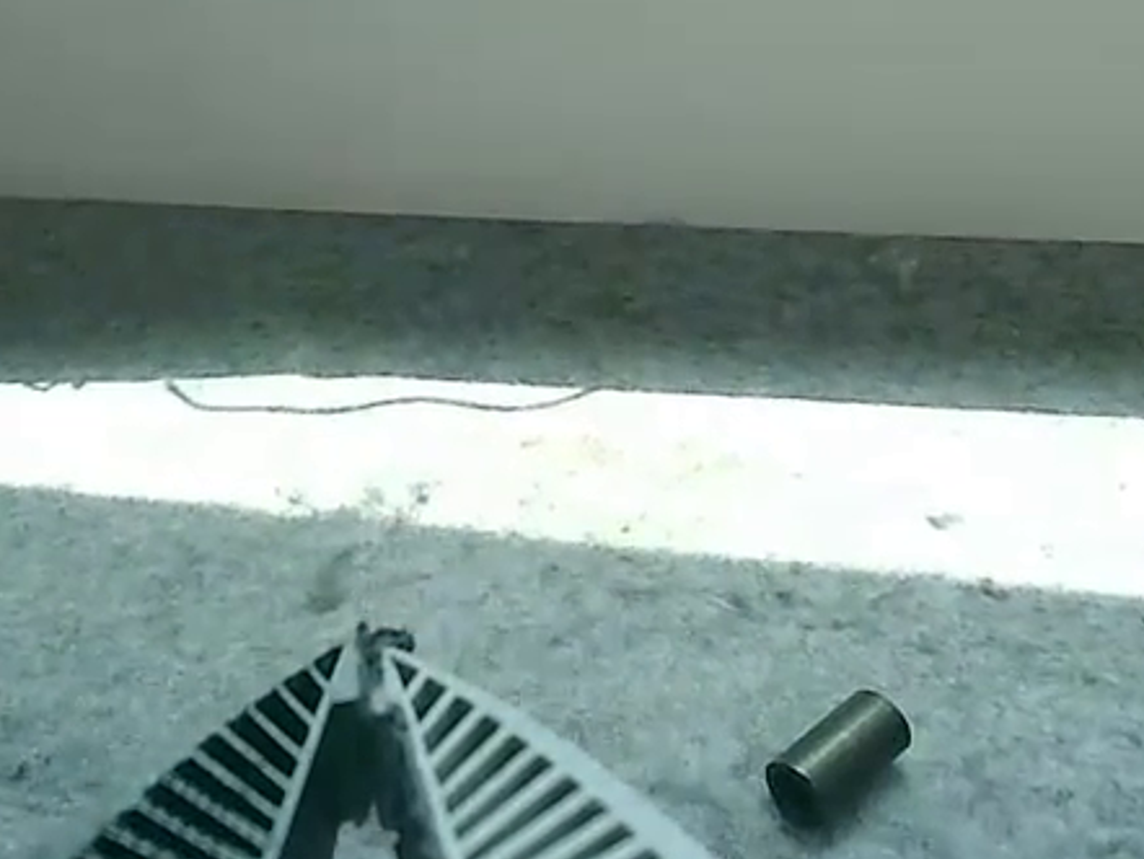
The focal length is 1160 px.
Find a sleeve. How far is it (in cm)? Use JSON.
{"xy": [837, 759], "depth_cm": 27.7}
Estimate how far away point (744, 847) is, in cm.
27.6
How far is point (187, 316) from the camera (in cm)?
45.2
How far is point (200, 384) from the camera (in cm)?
41.9
